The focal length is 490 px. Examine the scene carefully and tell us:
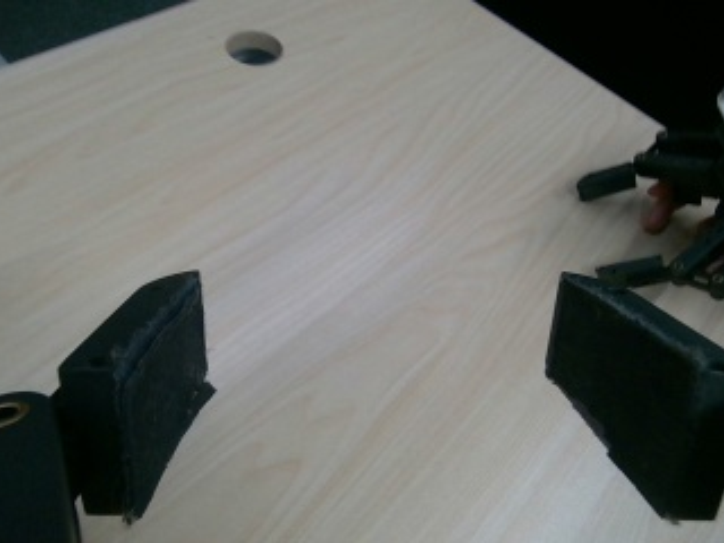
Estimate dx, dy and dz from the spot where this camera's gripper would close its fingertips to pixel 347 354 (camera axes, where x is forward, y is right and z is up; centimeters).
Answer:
(18.1, -1.2, -4.2)

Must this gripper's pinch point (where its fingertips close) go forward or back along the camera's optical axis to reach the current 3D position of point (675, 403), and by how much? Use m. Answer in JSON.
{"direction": "back", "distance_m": 0.042}

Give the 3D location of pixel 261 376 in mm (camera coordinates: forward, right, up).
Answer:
(276, -57, -60)

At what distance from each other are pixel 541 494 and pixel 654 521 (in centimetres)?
6.6

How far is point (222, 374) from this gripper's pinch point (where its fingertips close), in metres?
0.185

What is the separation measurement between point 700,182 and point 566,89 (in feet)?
0.590

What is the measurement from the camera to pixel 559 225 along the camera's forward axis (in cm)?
38.7

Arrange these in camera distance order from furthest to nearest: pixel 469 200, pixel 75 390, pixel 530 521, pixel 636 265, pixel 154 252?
pixel 469 200 > pixel 636 265 > pixel 154 252 > pixel 530 521 > pixel 75 390

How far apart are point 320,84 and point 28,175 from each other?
0.755 feet

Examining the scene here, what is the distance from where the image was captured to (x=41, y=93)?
1.136 ft

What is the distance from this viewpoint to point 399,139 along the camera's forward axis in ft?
1.307

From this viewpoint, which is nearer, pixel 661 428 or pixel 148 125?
pixel 661 428

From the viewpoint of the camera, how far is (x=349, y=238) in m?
0.338

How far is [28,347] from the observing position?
0.842ft

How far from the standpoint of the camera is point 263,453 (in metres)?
0.256

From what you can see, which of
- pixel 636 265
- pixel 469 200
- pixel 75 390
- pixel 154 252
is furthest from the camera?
pixel 469 200

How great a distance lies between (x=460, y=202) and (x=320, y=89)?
15.1 centimetres

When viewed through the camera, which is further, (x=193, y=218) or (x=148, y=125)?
(x=148, y=125)

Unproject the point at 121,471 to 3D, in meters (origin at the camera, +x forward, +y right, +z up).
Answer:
(0.065, -0.033, -0.028)

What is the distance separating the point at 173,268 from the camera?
298 mm

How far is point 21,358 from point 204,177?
0.159 metres

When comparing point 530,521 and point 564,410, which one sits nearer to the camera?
point 530,521

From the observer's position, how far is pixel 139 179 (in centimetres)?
32.6

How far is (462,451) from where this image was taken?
0.917 ft

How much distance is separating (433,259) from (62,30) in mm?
1635

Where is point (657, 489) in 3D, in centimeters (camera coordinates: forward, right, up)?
(7.5, 4.4, -3.3)

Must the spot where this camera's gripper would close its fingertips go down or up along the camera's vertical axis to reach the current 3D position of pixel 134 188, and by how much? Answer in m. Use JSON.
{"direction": "up", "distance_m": 0.063}
